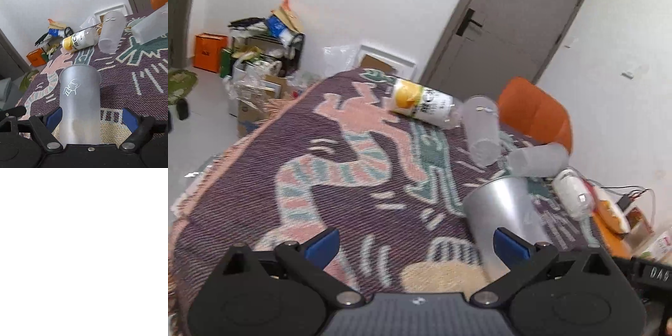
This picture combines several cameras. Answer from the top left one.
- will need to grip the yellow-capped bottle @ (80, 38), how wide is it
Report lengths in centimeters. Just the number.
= 6.3
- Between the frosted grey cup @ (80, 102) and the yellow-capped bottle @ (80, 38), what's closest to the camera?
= frosted grey cup
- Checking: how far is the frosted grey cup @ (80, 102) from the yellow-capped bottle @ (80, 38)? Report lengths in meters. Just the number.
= 0.277
